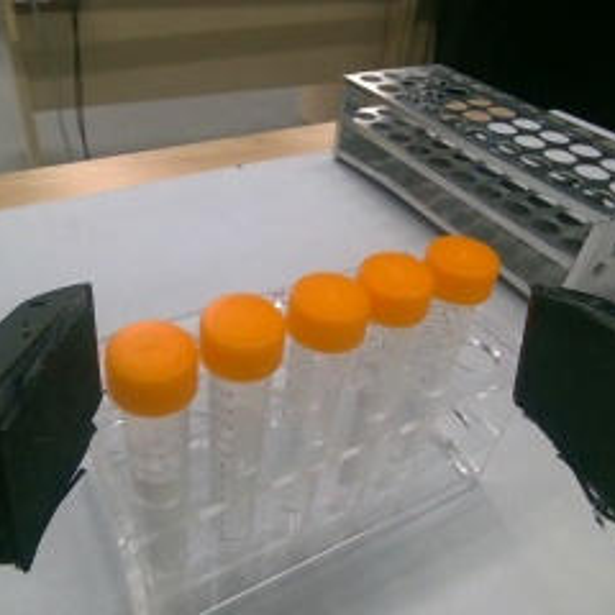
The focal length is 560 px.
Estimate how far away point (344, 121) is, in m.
0.454
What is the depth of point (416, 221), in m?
0.408
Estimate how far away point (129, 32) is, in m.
1.431
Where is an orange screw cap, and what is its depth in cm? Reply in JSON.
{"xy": [242, 326], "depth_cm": 13.0}
